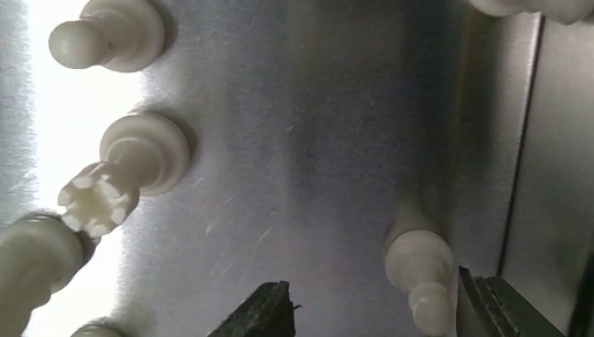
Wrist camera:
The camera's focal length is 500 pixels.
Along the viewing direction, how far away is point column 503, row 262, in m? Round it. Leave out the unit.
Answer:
0.12
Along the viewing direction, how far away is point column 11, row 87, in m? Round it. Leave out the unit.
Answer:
0.11
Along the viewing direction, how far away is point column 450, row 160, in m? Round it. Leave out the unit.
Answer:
0.11
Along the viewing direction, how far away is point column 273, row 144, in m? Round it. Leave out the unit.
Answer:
0.11
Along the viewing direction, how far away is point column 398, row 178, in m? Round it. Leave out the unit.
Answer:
0.11
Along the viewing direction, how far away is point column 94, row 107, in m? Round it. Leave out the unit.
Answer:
0.11
